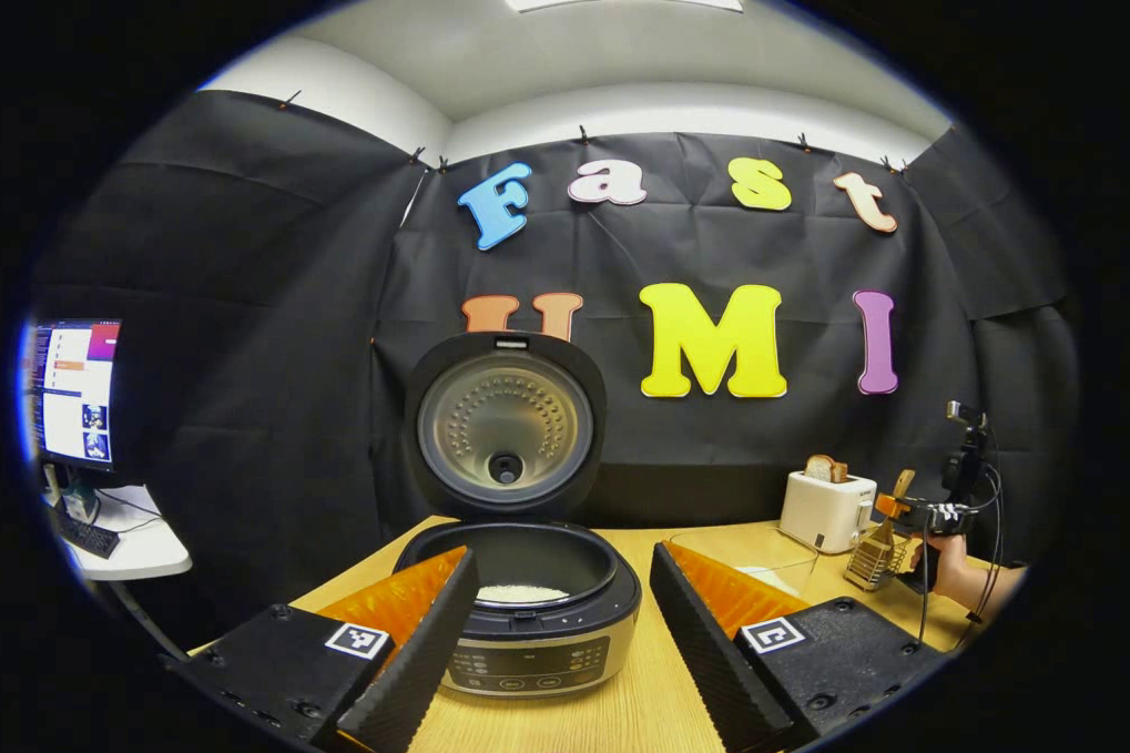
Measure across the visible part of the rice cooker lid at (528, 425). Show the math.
Actual size ≈ 21.9 cm
Edges: (405, 425), (603, 425)
Size in pixels = 603 - 405 = 198 px
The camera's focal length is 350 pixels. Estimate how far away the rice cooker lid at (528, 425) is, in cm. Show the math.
Depth = focal length × actual size / size in pixels = 350 × 21.9 / 198 = 38.7 cm
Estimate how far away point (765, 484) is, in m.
0.70
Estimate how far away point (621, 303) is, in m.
0.79
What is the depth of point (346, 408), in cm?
80.6
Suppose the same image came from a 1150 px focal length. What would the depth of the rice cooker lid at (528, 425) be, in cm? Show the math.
Depth = focal length × actual size / size in pixels = 1150 × 21.9 / 198 = 127.2 cm
